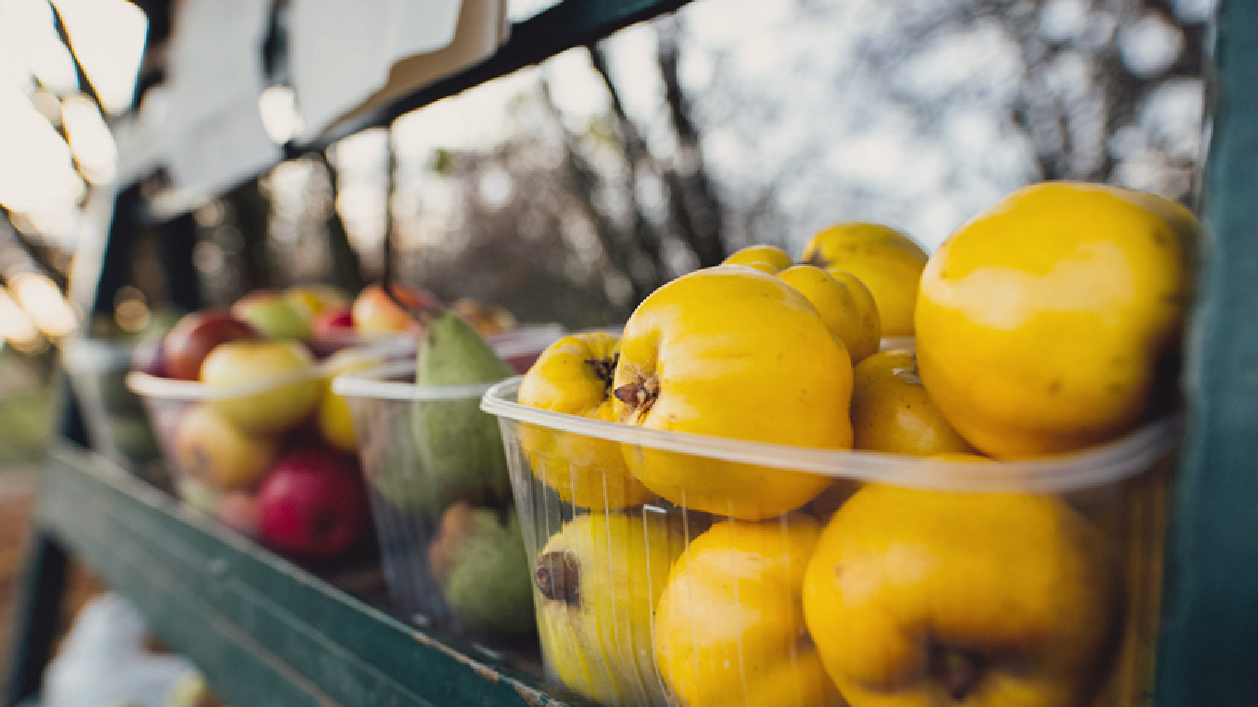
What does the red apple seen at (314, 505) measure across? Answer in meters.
That'd be about 0.061 meters.
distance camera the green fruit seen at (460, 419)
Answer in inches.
13.3 inches from the camera.
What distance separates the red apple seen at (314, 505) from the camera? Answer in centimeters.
Somewhere near 43.2 centimeters.
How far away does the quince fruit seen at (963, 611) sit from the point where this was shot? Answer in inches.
About 7.8 inches from the camera.
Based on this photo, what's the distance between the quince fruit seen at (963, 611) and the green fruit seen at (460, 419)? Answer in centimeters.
Roughly 20.1 centimeters.
